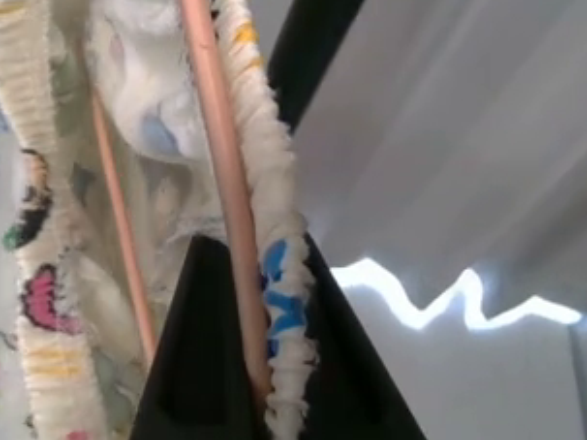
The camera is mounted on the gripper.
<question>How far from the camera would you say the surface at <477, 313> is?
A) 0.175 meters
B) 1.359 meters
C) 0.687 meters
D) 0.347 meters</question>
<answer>B</answer>
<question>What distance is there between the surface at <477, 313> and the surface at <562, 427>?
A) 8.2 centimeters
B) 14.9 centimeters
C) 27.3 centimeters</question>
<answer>C</answer>
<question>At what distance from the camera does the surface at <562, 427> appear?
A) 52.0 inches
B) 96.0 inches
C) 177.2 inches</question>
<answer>A</answer>
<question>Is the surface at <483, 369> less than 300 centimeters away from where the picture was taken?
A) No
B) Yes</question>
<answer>B</answer>
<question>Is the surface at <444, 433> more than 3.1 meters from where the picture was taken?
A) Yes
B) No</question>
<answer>B</answer>
